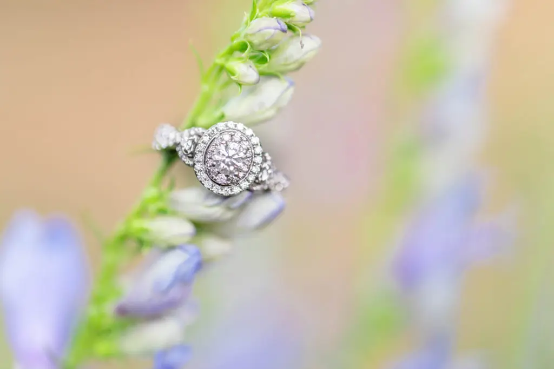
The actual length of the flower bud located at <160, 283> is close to 0.6 inches.
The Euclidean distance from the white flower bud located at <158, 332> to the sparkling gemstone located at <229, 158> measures 1.1 inches.
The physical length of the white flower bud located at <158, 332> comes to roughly 0.5 inches.
